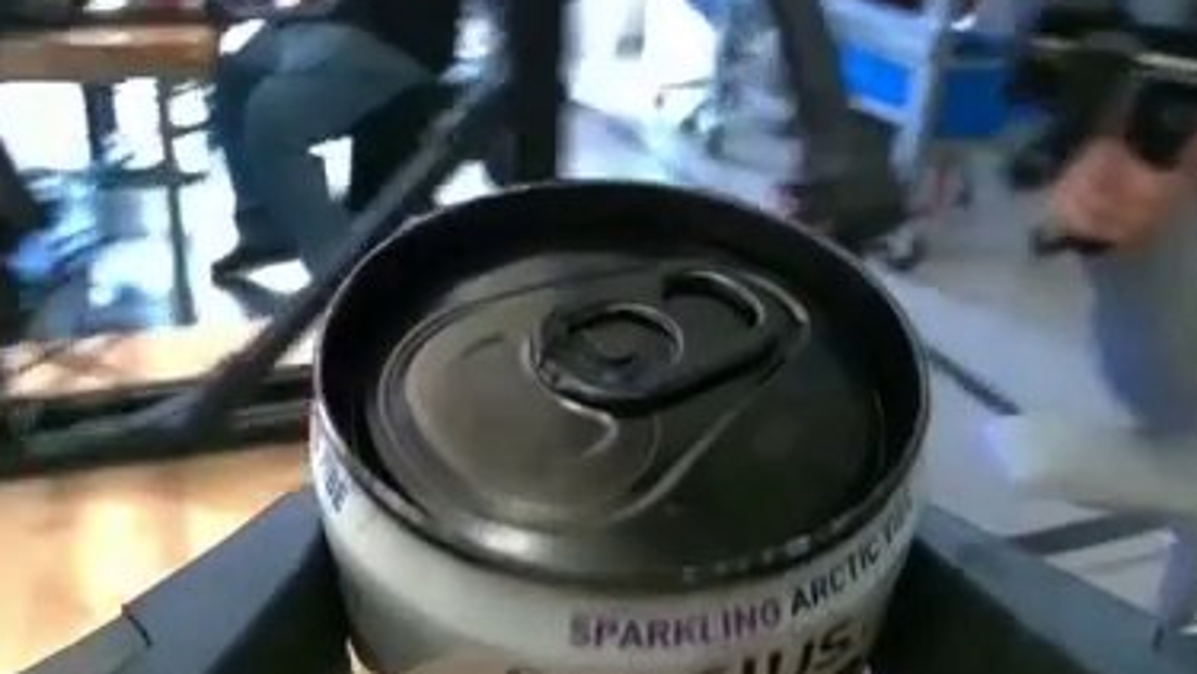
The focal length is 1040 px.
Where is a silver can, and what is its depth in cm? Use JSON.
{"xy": [608, 589], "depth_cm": 7.7}
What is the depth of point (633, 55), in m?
3.852
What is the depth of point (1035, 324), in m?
2.907
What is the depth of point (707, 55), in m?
3.808
